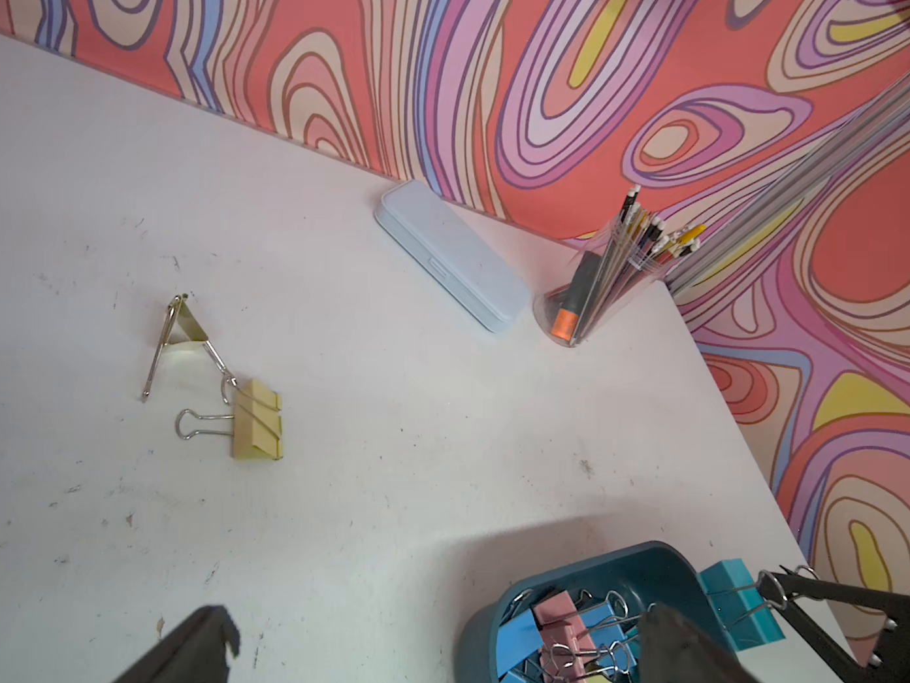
To spot the tipped yellow clip seen at column 188, row 333 near the end of an edge-to-edge sweep of the photo, should the sweep begin at the right or left edge?
right

Seen from the wrist camera, if the arm fetches the tipped yellow clip seen at column 188, row 333 and brings it back to the gripper's starting point, is the trip back a move to the left?
no

